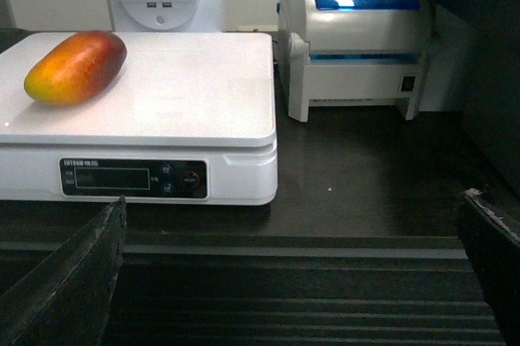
Operator: Width across the mango at (x=76, y=68), please.
Robot: Around 60 millimetres, I'd say.
Operator: How far does the mango at (x=76, y=68) lie from the point of view of this shot?
Robot: Somewhere near 372 millimetres.
